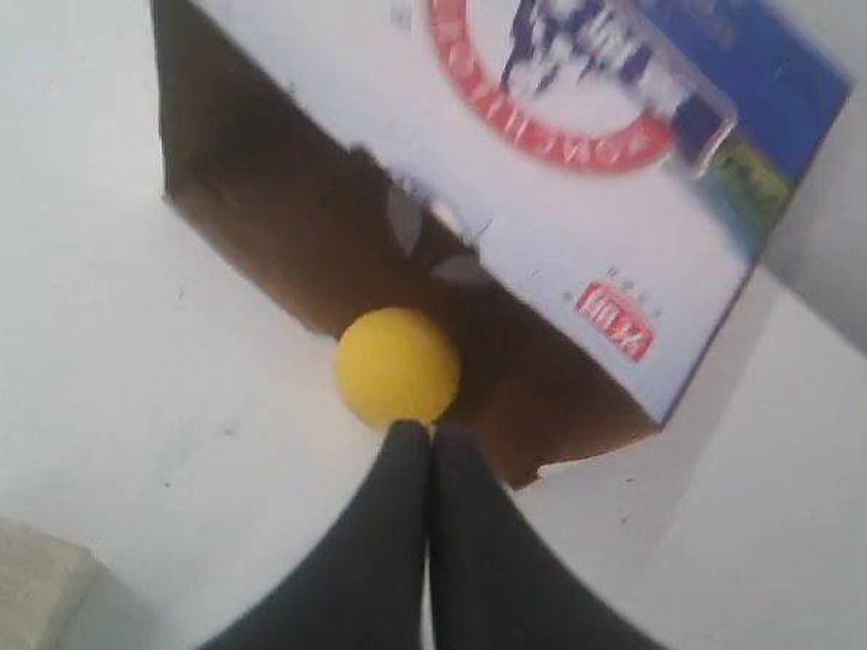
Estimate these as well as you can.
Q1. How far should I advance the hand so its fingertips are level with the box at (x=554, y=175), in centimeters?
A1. Something like 18.0 cm.

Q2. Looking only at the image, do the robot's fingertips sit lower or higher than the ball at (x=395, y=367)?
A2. In the image, the robot's fingertips appear lower than the ball at (x=395, y=367).

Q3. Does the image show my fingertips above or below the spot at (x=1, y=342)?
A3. The fingertips appear below the spot at (x=1, y=342) in the image.

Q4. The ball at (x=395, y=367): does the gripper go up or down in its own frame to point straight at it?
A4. Move the gripper down.

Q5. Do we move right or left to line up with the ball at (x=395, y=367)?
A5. Easy: left.

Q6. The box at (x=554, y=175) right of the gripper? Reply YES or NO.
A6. YES

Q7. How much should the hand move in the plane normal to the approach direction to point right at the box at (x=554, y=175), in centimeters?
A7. Move 4.7 cm to the right and 2.7 cm up.

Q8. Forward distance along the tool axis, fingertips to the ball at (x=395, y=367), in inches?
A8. 7.4 in in the pointing direction.

